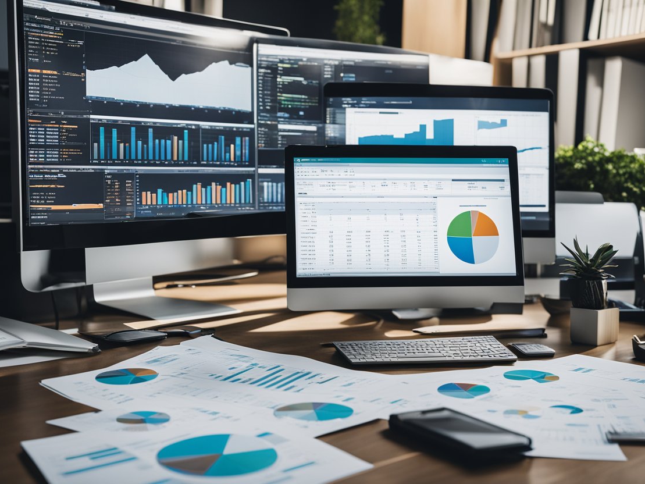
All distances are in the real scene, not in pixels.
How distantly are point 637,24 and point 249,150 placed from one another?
1395mm

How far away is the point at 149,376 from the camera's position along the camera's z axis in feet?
2.73

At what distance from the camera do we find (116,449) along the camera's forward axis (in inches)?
23.1

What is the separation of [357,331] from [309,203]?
10.1 inches

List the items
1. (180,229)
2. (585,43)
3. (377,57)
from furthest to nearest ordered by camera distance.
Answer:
(585,43), (377,57), (180,229)

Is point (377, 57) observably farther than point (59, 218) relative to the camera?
Yes

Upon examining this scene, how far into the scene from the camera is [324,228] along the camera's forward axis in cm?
114

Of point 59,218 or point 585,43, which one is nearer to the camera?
point 59,218

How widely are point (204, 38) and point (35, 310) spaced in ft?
2.07

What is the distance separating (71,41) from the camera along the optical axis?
3.56 feet

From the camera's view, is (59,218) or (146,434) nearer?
(146,434)

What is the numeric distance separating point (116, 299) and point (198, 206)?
0.90ft

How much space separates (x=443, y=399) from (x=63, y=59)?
847mm

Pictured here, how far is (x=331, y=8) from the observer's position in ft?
8.93

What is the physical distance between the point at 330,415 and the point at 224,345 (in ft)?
1.20

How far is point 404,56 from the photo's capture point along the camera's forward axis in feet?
4.95

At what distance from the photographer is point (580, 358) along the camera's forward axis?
958 mm

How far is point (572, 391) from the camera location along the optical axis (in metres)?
0.79

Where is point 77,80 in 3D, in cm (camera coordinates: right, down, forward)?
(-43, -29, 110)

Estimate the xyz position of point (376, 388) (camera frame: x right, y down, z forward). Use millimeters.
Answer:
(68, 186, 790)

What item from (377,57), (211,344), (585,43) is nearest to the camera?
(211,344)

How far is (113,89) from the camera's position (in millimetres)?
1144

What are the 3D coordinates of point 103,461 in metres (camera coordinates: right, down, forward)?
(-0.20, 0.20, 0.56)
